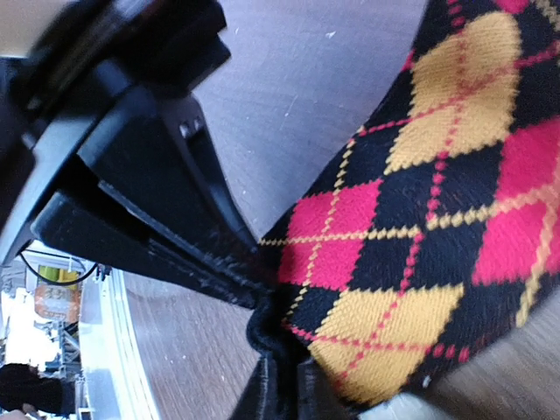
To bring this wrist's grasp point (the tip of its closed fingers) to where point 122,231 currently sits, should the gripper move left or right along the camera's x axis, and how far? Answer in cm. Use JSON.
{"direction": "left", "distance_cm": 4.1}

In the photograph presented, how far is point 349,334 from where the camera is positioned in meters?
0.08

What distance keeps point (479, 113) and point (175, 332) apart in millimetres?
203

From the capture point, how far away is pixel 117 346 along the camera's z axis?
0.29 meters

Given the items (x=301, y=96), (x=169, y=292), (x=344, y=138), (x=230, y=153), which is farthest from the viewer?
(x=169, y=292)

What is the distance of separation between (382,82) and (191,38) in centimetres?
6.7

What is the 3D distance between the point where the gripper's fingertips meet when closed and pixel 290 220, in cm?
5.3

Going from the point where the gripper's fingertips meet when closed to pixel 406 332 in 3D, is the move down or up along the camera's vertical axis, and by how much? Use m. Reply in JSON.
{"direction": "up", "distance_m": 0.022}

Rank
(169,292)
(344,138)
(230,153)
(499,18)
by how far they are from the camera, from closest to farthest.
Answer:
(499,18), (344,138), (230,153), (169,292)

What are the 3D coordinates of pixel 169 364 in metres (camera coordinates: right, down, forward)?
(-0.082, 0.111, 0.180)

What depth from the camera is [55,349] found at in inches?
88.20

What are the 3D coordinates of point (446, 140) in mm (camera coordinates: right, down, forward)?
(44, -18, 71)

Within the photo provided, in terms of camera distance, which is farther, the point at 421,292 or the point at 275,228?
the point at 275,228

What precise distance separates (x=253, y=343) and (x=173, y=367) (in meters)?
0.12

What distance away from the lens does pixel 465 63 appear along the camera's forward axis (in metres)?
0.07

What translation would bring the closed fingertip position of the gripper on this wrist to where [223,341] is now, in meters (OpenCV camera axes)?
(-0.032, 0.012, 0.044)

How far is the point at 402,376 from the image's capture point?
0.07 metres

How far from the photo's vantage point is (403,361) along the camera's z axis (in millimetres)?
67

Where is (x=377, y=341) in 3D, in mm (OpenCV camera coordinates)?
(25, 37, 73)

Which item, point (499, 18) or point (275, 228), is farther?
point (275, 228)

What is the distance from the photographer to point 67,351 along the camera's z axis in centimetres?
231.1

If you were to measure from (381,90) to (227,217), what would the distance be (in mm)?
71

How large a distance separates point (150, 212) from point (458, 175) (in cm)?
7.6

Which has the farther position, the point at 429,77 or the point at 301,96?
the point at 301,96

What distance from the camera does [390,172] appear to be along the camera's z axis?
0.08 m

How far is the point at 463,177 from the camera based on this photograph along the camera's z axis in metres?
0.07

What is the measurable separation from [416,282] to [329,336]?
0.03 metres
